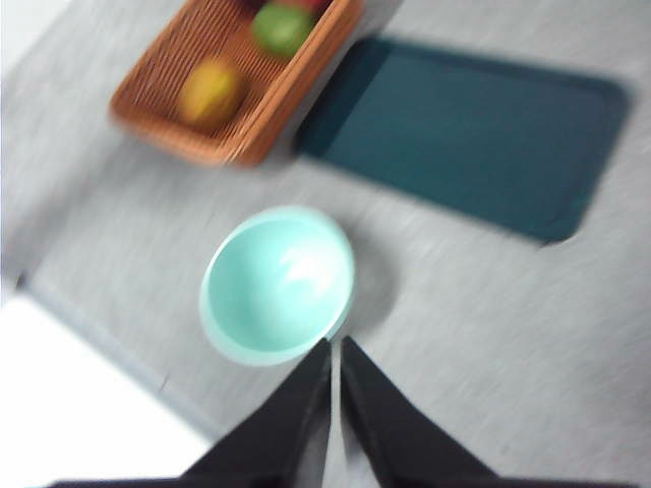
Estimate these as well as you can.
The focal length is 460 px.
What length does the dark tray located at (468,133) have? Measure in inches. 10.6 inches
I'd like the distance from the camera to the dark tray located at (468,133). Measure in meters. 0.404 meters
